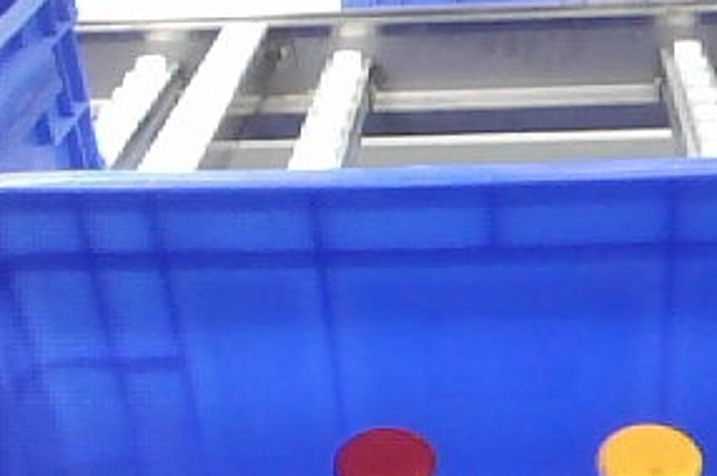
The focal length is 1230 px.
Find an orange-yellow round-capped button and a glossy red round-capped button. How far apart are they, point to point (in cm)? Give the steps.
Orange-yellow round-capped button: at (653, 464), depth ≈ 45.2 cm
Glossy red round-capped button: at (384, 464), depth ≈ 46.6 cm
Offset across the image ≈ 9.9 cm
Depth offset = 46.6 − 45.2 = 1.4 cm
Distance = √(offset across the image² + depth offset²) = √(9.9² + 1.4²) = 10.0 cm
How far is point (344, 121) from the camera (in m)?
1.016
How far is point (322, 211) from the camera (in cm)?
48.0
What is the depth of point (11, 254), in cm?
49.5
